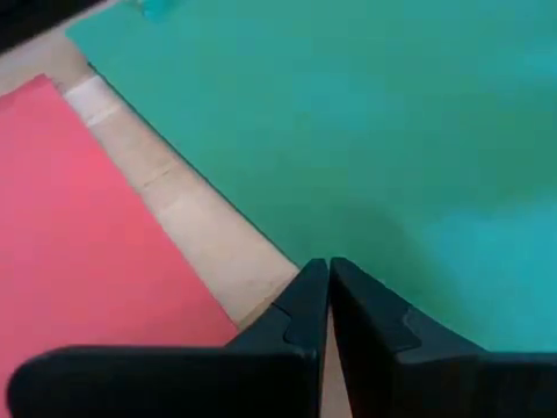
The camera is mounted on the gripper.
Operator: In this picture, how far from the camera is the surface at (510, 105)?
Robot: 5.2 in
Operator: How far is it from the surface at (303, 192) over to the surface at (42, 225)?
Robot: 3.3 in
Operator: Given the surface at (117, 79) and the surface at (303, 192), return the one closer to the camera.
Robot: The surface at (303, 192)
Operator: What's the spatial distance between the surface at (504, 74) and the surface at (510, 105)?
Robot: 0.6 in
